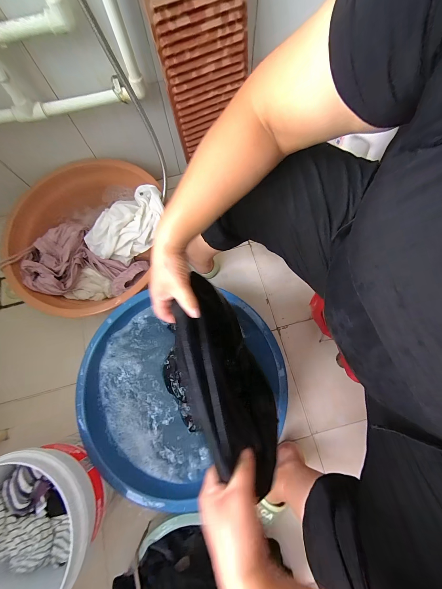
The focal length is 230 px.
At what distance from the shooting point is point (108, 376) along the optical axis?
1.945 feet

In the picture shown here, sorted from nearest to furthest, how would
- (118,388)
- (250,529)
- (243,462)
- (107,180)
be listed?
(250,529), (243,462), (118,388), (107,180)

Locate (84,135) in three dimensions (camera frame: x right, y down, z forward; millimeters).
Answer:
(-386, -449, 654)

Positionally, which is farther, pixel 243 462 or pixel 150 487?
pixel 150 487

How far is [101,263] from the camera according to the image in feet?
2.276

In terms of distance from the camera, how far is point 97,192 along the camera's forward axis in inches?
30.44

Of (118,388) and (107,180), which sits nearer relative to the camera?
(118,388)

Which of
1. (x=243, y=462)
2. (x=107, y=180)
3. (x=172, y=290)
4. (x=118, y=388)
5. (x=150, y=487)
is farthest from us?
(x=107, y=180)

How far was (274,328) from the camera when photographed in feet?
2.360

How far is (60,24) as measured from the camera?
0.439m

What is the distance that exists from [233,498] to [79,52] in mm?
833

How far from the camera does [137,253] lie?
686 mm

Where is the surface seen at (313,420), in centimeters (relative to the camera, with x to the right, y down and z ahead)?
(26.4, 36.0, 65.6)

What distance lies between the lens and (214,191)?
0.288 metres

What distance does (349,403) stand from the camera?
668 mm

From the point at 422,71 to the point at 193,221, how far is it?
9.20 inches

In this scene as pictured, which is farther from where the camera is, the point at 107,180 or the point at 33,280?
the point at 107,180

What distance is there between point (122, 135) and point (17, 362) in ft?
2.634

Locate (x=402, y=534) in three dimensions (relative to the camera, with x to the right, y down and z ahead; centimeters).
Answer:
(22.4, 29.7, 28.5)

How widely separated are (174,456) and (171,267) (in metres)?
0.479

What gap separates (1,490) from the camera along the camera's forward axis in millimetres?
488

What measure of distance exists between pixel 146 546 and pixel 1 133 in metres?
1.050

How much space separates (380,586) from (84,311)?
70.7 cm
